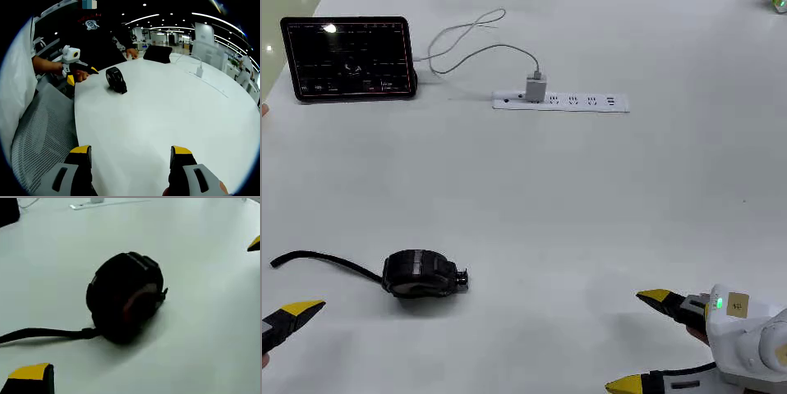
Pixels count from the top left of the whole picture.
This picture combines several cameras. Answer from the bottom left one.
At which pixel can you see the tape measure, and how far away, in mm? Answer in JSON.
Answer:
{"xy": [125, 296], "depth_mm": 167}

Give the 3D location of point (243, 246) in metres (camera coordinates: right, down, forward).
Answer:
(0.323, -0.141, 0.452)

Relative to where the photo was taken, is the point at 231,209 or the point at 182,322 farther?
the point at 231,209

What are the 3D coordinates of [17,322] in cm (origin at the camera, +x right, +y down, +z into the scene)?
(-14.5, 3.6, 20.5)

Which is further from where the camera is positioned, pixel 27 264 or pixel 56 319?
pixel 27 264

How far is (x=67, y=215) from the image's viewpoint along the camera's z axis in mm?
445

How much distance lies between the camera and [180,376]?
0.181m

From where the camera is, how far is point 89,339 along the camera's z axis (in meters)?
0.206

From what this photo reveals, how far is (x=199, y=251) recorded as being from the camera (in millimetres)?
382

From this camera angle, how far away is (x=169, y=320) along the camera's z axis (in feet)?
0.776

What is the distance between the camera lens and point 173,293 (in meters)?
0.275

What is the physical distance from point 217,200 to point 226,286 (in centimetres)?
86.9

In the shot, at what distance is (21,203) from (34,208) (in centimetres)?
10.5

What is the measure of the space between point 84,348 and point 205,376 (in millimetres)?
136

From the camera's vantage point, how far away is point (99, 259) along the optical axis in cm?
31.5

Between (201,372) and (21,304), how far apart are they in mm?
240

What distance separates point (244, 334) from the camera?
225mm

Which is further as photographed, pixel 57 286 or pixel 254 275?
pixel 254 275
